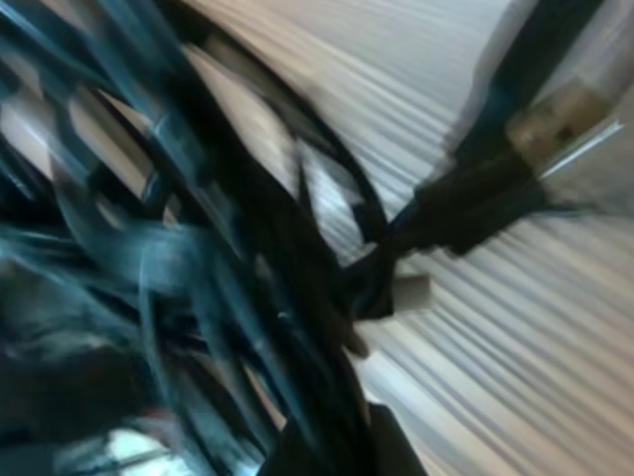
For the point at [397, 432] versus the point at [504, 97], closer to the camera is the point at [397, 432].
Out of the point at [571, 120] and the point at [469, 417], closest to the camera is the point at [571, 120].
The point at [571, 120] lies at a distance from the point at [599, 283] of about 53 mm.
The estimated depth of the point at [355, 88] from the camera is 236 mm.
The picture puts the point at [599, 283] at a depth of 179 mm.
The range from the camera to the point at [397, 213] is 237 mm.
